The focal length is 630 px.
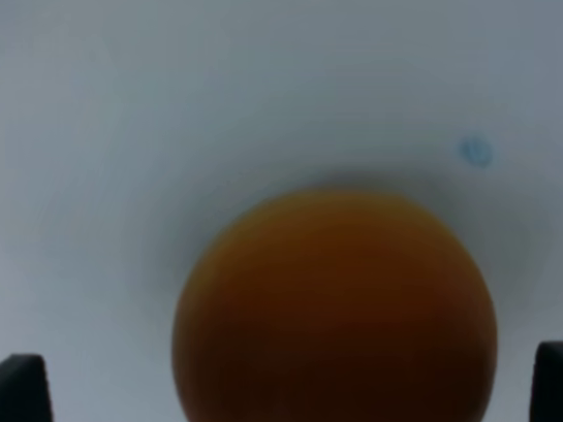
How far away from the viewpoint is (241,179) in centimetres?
15.6

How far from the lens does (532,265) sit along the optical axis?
16.0 centimetres

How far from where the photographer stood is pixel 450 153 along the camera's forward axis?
15.5cm

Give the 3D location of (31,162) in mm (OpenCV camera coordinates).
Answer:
(-62, -12, 156)

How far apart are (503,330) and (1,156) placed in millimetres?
134

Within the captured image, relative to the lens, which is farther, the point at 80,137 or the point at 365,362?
the point at 80,137

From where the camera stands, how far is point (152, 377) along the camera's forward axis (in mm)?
166

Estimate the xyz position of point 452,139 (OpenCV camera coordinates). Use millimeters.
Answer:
(42, -17, 154)

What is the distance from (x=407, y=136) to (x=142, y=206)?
6.8 centimetres

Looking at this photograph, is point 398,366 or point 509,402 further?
point 509,402

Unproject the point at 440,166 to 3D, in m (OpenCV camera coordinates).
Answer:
(0.039, -0.011, 0.156)

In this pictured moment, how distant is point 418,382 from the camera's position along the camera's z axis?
4.72 inches

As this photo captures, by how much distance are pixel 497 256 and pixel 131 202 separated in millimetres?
93

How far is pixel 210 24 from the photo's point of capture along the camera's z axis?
0.494ft

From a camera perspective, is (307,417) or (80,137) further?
(80,137)

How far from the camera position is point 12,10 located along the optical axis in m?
0.15

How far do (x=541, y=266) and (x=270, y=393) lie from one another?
0.08m

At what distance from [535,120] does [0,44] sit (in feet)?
0.42

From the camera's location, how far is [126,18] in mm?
150

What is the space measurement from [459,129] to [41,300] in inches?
4.47

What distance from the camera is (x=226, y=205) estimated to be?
0.16 m
